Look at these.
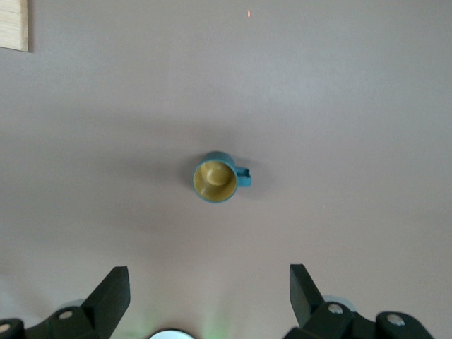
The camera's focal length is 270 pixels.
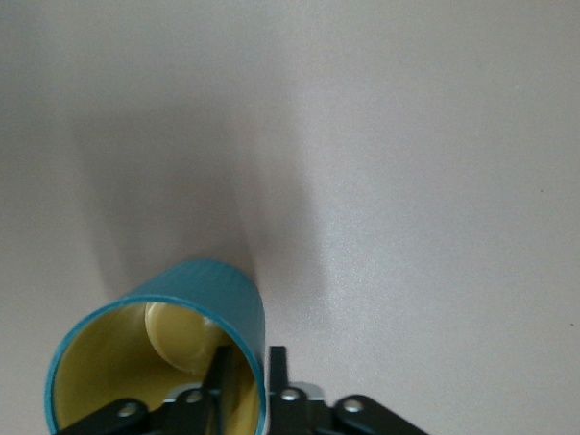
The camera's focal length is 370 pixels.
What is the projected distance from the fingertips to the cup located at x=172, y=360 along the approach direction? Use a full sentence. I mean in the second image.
Depth-wise, along the approach, the cup located at x=172, y=360 lies in front of the fingers by 4.6cm.

